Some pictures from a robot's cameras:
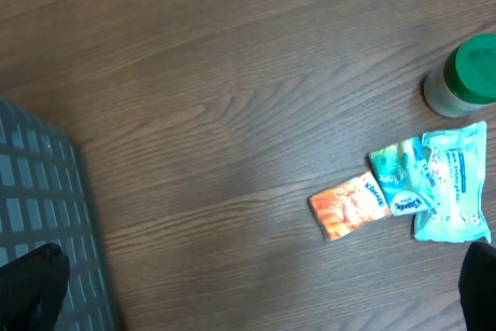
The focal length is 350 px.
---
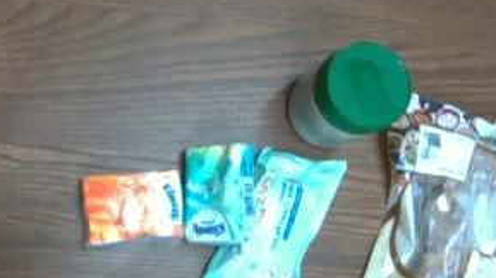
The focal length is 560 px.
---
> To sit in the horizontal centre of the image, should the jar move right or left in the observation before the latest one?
left
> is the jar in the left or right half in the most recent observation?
right
